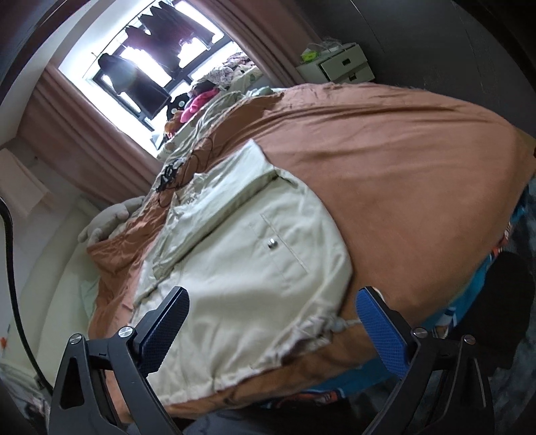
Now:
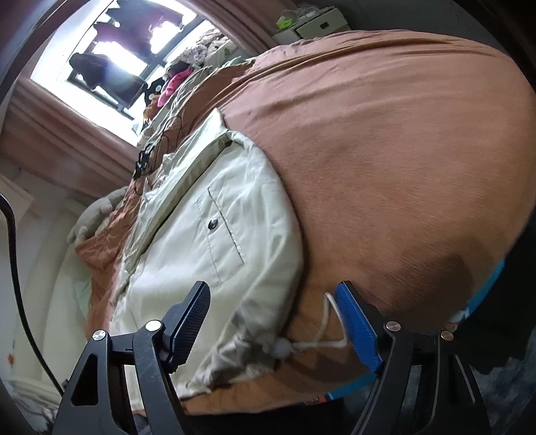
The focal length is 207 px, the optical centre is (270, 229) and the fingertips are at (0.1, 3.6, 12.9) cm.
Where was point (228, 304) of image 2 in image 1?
[299, 299]
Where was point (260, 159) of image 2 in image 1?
[317, 201]
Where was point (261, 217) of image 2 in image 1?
[320, 242]
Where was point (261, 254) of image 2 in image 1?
[322, 267]
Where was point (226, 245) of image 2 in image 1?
[290, 260]
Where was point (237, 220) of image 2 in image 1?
[296, 243]
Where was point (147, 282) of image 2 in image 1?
[199, 288]
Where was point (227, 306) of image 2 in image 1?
[298, 300]
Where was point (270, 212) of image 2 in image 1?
[331, 239]
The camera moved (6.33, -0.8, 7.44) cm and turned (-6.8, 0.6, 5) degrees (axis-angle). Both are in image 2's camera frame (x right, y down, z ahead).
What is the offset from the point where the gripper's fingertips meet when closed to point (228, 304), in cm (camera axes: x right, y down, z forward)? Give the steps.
Same point in image 1: (299, 299)
Lens distortion: small
Corrected for the turn = (299, 299) rotated by (6.8, -0.6, -5) degrees = (301, 270)
Disparity in x = 301 − 228 = 73 px
Pixels from centre = 301 − 270 = 31 px
Depth = (focal length × move right − pixels from centre × move ahead) ÷ disparity = (207 × 6.33 − 31 × 7.44) ÷ 73 = (1310.31 − 230.64) ÷ 73 = 1079.67 ÷ 73 = 14.8 cm
Right of the camera ≈ -3.2 cm
Down from the camera ≈ 5.7 cm
From the fingertips = (right, down, depth) − fingertips = (-3.2, 5.7, 14.8) − (0.1, 3.6, 12.9) = (-3.3, 2.1, 1.9) cm
Between the fingers? no
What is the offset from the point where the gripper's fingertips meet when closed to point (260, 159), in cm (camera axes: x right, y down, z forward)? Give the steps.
Same point in image 1: (317, 201)
Lens distortion: small
Corrected for the turn = (317, 201) rotated by (6.8, -0.6, -5) degrees = (312, 172)
Disparity in x = 312 − 260 = 52 px
Pixels from centre = 312 − 270 = 42 px
Depth = (focal length × move right − pixels from centre × move ahead) ÷ disparity = (207 × 6.33 − 42 × 7.44) ÷ 52 = (1310.31 − 312.48) ÷ 52 = 997.83 ÷ 52 = 19.2 cm
Right of the camera ≈ -1.0 cm
Down from the camera ≈ -6.8 cm
From the fingertips = (right, down, depth) − fingertips = (-1.0, -6.8, 19.2) − (0.1, 3.6, 12.9) = (-1.1, -10.4, 6.3) cm
Between the fingers? no
